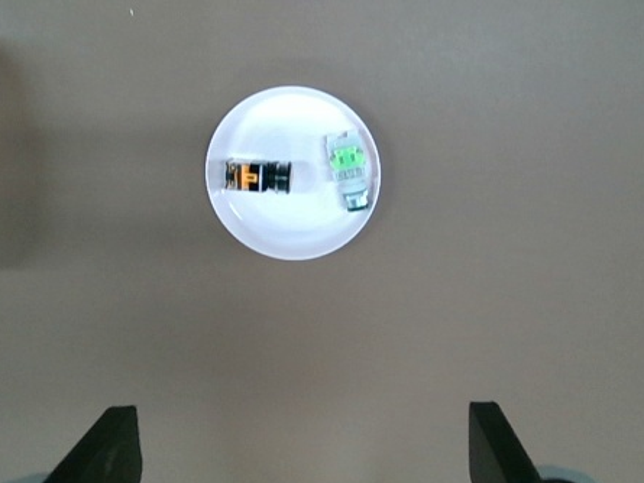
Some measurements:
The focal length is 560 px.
What two moves in the plane perpendicular to the gripper's axis would put the TCP in line with the switch? left by 6.8cm, up by 4.4cm
How far does the TCP still need to travel forward to reach the level of the switch? about 41.8cm
